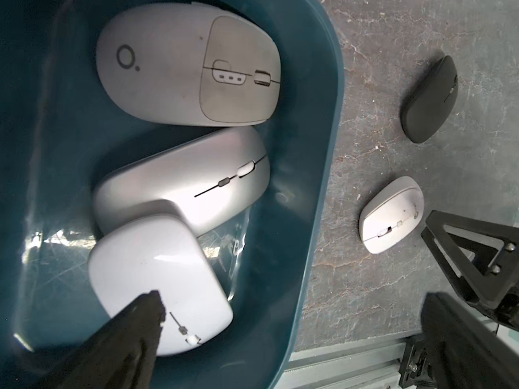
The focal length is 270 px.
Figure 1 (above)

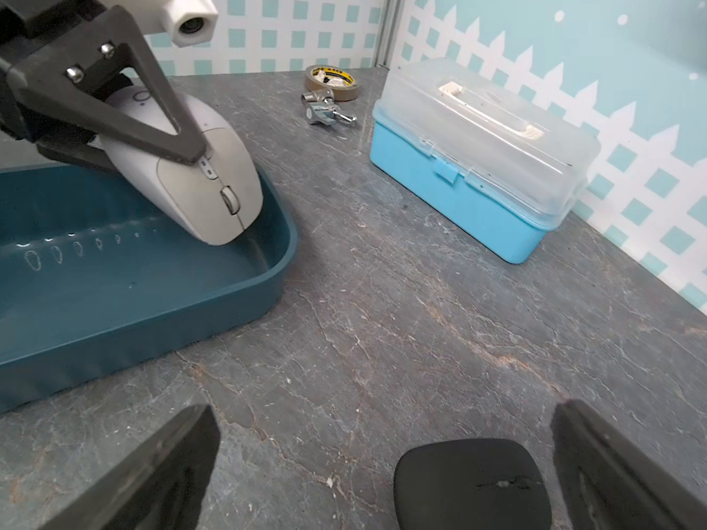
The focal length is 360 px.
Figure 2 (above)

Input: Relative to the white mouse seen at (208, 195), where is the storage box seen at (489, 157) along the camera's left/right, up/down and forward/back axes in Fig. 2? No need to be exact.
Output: Right by 227 millimetres, then up by 54 millimetres, then forward by 170 millimetres.
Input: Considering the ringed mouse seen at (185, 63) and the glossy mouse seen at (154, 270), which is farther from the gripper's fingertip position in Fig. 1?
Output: The ringed mouse.
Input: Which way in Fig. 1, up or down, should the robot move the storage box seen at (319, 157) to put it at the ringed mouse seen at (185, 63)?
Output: Up.
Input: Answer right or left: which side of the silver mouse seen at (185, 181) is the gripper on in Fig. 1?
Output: Right.
